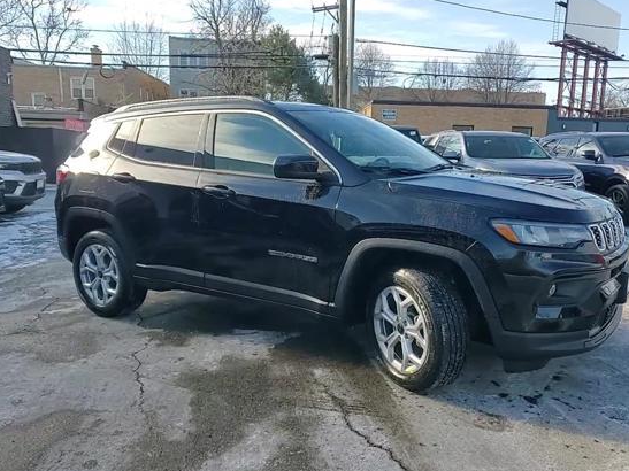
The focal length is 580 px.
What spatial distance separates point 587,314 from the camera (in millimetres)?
3287

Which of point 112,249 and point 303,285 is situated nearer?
point 303,285

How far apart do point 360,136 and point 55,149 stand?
63.3ft

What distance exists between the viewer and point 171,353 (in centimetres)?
441

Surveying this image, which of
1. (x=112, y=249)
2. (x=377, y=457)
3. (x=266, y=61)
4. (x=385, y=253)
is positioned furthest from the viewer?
(x=266, y=61)

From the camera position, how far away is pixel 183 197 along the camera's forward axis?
4545 mm

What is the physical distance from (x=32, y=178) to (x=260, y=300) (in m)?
9.17

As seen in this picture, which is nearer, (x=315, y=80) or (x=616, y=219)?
(x=616, y=219)

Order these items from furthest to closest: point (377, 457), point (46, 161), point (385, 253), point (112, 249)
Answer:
1. point (46, 161)
2. point (112, 249)
3. point (385, 253)
4. point (377, 457)

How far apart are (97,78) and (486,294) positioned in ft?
158

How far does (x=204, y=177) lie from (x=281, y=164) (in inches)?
38.6

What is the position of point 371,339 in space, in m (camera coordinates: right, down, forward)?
(0.39, 0.70, 3.85)

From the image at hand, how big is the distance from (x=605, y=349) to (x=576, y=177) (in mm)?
5700

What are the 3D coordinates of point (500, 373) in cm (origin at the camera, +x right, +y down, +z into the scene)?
(130, 96, 397)

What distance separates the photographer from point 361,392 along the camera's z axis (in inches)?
145

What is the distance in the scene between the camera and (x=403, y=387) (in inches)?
145

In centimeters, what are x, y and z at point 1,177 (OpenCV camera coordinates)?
(-578, -107, 1084)

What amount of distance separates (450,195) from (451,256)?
372mm

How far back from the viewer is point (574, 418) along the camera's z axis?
333cm

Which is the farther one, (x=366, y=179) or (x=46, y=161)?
(x=46, y=161)

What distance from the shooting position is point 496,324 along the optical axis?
3269 millimetres

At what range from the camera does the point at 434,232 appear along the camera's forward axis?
3.38 m

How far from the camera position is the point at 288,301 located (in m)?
4.07
